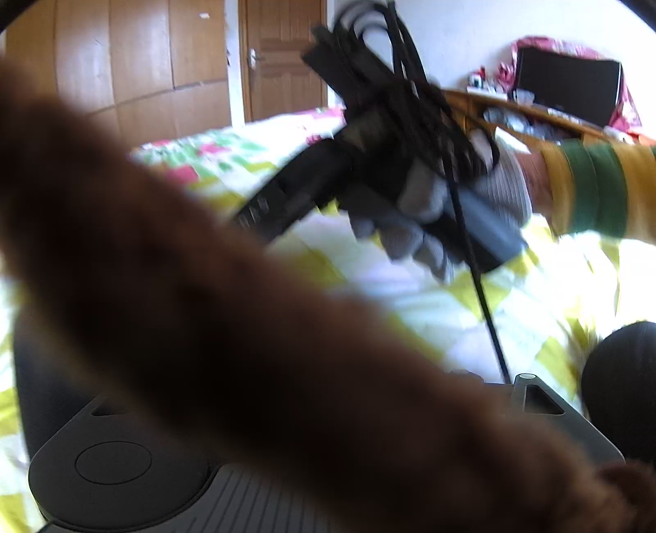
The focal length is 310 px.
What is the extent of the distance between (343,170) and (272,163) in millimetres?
440

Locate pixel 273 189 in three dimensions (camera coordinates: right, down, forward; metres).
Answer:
(-0.030, -0.050, 0.157)

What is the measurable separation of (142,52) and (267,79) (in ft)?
4.01

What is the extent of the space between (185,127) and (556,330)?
2222mm

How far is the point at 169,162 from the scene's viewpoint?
63.7cm

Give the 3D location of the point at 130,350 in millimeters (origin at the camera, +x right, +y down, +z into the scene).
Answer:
(-49, 17, 62)

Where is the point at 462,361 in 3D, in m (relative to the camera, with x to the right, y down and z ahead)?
(0.096, 0.057, 0.201)

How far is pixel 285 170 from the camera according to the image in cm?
15.1

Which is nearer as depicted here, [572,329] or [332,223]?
[572,329]

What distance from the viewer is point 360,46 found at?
0.13 meters

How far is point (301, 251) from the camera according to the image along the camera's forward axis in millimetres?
304

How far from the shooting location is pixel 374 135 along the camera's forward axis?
147 mm

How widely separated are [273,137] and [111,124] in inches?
61.77

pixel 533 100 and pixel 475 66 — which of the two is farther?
pixel 475 66

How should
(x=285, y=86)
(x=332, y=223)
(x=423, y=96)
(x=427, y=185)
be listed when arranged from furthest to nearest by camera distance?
(x=285, y=86) → (x=332, y=223) → (x=427, y=185) → (x=423, y=96)

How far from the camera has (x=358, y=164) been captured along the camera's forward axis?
0.16 metres

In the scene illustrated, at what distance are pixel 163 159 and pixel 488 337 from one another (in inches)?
32.43

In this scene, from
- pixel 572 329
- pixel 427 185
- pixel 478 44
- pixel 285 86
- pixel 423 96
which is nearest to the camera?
pixel 423 96

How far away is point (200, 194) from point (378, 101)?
0.39m

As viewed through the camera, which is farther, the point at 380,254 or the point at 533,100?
the point at 533,100

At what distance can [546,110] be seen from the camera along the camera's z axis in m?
0.96

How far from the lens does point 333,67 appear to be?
143 millimetres

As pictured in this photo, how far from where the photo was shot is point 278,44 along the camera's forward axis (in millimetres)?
2083
